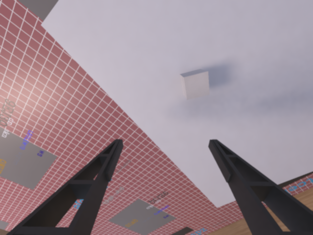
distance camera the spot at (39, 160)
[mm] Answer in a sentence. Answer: The estimated depth of the spot at (39, 160) from the camera is 198 mm.
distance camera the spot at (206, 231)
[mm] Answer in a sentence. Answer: The estimated depth of the spot at (206, 231) from the camera is 301 mm.
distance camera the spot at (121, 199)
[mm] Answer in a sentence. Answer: The estimated depth of the spot at (121, 199) from the camera is 244 mm.
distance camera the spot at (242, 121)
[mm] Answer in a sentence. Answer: The estimated depth of the spot at (242, 121) from the camera is 167 mm.
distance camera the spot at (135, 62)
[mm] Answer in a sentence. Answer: The estimated depth of the spot at (135, 62) from the camera is 134 mm.
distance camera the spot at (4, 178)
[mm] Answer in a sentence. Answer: The estimated depth of the spot at (4, 178) from the camera is 217 mm.
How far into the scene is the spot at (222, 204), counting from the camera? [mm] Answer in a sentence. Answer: From the look of it, the spot at (222, 204) is 252 mm from the camera.
